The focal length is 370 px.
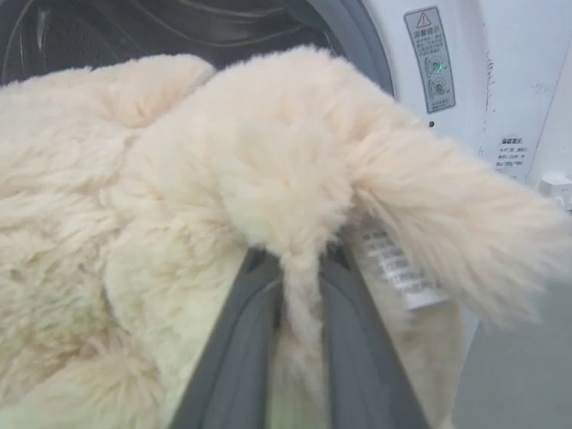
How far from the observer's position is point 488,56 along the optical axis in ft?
0.845

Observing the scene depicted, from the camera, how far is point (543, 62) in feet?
0.874

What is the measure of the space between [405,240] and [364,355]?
0.035 m

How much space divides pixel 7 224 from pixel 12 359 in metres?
0.039

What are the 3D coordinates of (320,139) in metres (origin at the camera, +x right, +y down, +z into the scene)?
(0.008, -0.019, 0.093)

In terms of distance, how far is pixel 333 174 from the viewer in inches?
3.57

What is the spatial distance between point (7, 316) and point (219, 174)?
0.075 m

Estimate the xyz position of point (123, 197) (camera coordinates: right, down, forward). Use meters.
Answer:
(-0.048, -0.005, 0.111)

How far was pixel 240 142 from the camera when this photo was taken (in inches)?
3.74

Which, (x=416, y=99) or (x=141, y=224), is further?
(x=416, y=99)

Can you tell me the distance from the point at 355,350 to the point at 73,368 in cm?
9.1

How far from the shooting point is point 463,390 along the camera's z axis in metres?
0.640

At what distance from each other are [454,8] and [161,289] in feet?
0.895

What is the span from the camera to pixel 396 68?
0.893ft

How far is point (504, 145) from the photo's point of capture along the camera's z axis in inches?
11.71

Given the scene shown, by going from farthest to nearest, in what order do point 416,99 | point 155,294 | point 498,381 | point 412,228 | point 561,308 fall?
point 561,308 → point 498,381 → point 416,99 → point 155,294 → point 412,228

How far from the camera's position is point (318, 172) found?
0.090m

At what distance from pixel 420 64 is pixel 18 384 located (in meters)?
0.292

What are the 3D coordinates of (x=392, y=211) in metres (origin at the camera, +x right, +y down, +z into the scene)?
(0.026, -0.001, 0.088)

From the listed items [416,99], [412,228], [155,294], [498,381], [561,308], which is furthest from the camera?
[561,308]

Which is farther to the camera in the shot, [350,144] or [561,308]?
[561,308]

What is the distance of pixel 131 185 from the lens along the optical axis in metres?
0.112

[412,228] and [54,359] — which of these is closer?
[412,228]
